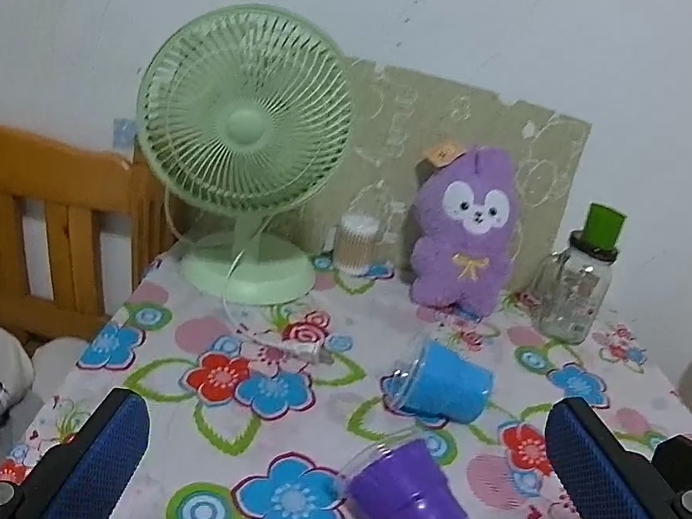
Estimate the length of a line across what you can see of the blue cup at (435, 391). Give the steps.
Physical span ≈ 6.4 cm
Edge pixels: (422, 416), (457, 354)
Span in pixels = √((457 − 422)² + (416 − 354)²) = 71 px
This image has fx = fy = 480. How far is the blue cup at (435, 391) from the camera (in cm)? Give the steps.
Depth = focal length × physical span ÷ span in pixels = 480 × 6.4 ÷ 71 = 43.3 cm
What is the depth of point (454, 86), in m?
0.61
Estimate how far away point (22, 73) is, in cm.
58.7
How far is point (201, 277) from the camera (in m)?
0.56
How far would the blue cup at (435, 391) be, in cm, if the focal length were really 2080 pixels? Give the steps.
Depth = focal length × physical span ÷ span in pixels = 2080 × 6.4 ÷ 71 = 187.5 cm
